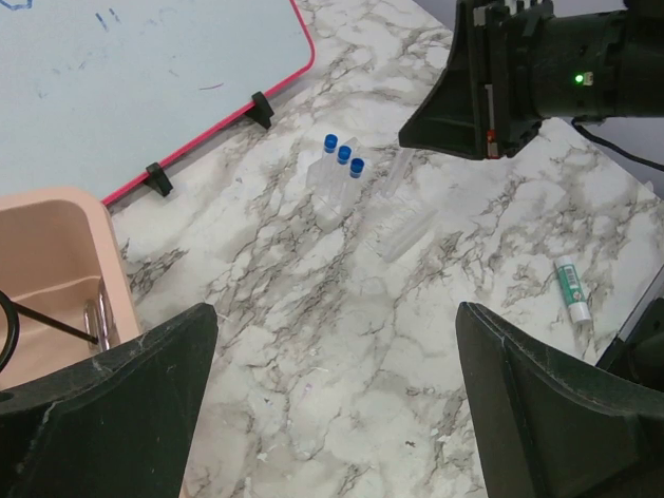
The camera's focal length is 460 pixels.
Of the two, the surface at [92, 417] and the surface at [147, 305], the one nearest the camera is the surface at [92, 417].
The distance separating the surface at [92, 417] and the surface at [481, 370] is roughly 9 cm.
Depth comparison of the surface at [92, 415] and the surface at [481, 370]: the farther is the surface at [481, 370].
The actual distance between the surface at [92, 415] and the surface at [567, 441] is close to 8 cm.
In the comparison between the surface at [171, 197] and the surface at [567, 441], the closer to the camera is the surface at [567, 441].
